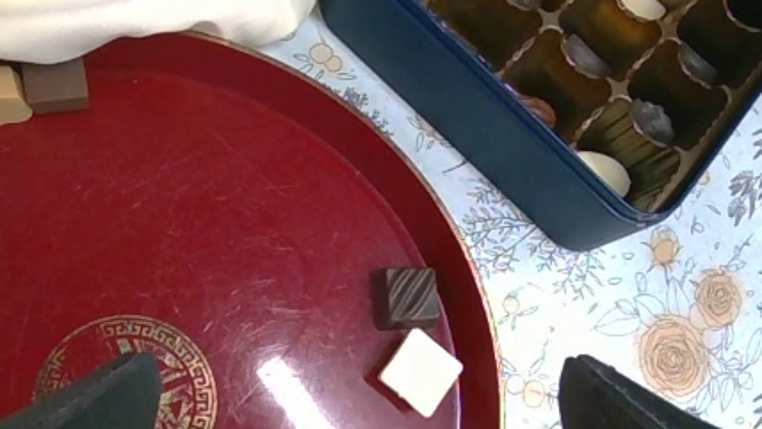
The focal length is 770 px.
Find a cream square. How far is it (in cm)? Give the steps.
Pixel: (421, 372)
Endpoints: (395, 353), (448, 392)
Span in pixels = sqrt((448 - 395)^2 + (392 - 353)^2) = 66 px
True span: about 2.8 cm
Depth = focal length * true span / span in pixels = 770 * 2.8 / 66 = 32.7 cm
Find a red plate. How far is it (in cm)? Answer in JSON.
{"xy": [175, 221], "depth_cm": 31.8}
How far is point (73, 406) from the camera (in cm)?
10.9
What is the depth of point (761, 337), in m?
0.387
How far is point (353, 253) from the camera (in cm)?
33.4
